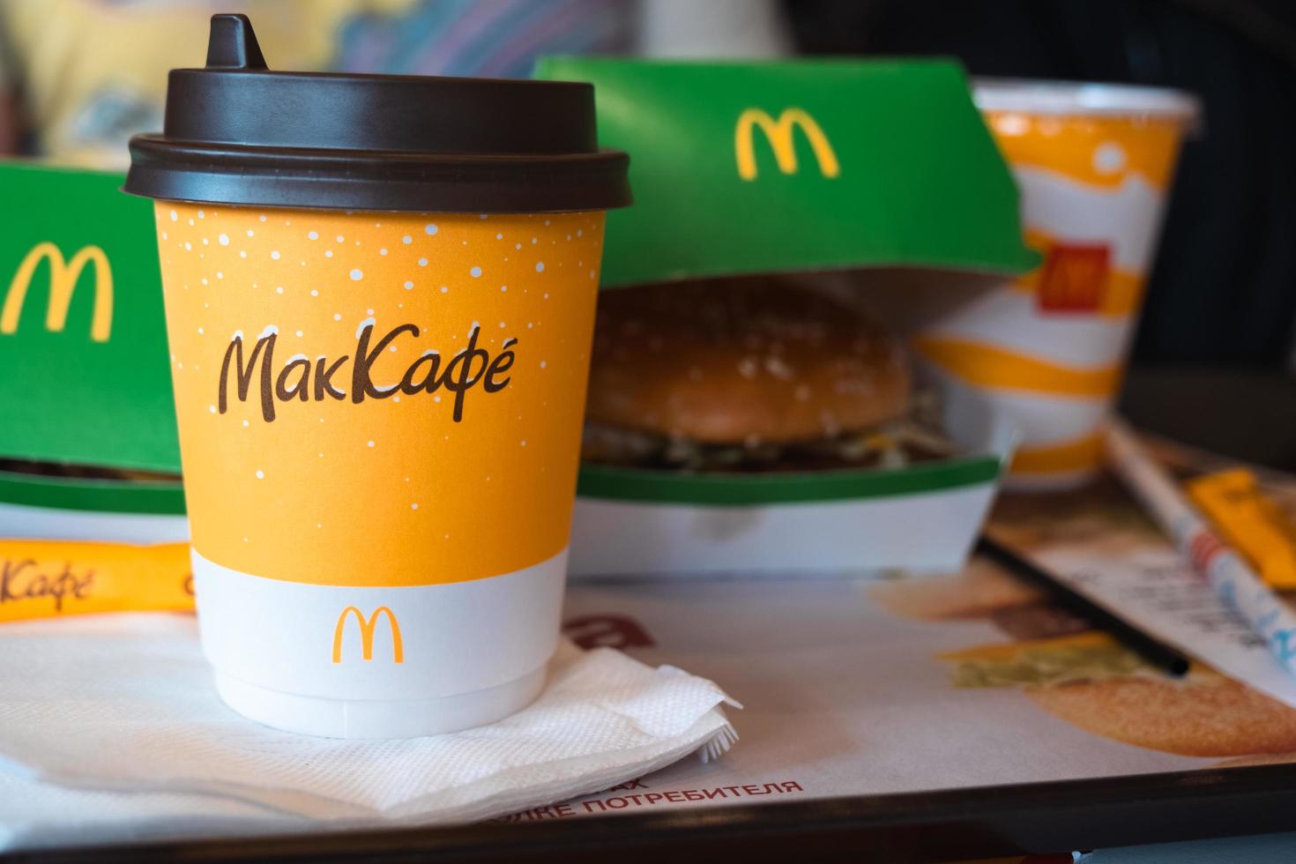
Q: How long is the plastic cup lid at column 372, row 138?
A: ~8.5 cm
Q: The green burger box at column 797, row 218: how wide?
A: ~12.2 cm
Q: 5 cm: is the white and orange drink cup at column 375, row 378 wider than that?
A: yes
